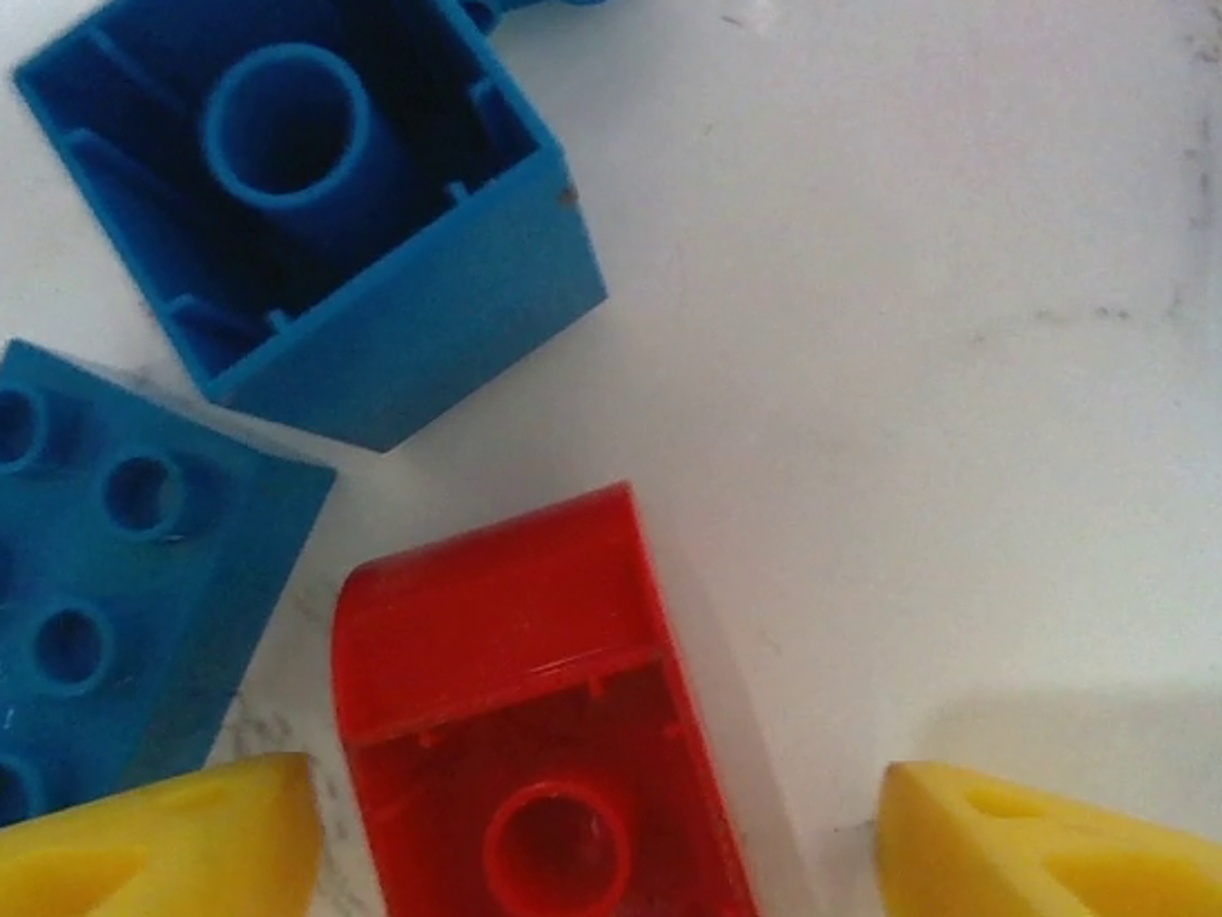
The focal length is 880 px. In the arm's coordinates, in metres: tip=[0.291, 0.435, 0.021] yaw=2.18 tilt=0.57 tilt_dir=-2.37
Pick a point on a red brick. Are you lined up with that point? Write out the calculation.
Red brick: at (527, 793)
Going straight down, the gripper lands at: (598, 803)
Error right in the picture: about -0.004 m
Error up in the picture: about 0.004 m
Picture right, in the arm's axes = (cos(yaw), sin(yaw)) = (cos(2.18), sin(2.18)) = (-0.572, 0.820)
Picture up, in the arm's axes = (-sin(yaw), cos(yaw)) = (-0.820, -0.572)
Move = error right * picture right + error up * picture up = -0.004 * (-0.572, 0.820) + 0.004 * (-0.820, -0.572) = (-0.001, -0.006) m
New position = tip + move = (0.291, 0.435) + (-0.001, -0.006) = (0.290, 0.429) m
Distance to move = sqrt((-0.001)^2 + (-0.006)^2) = 0.006 m
Lined up (within 0.02 m)? 0.006 < 0.02, so yes
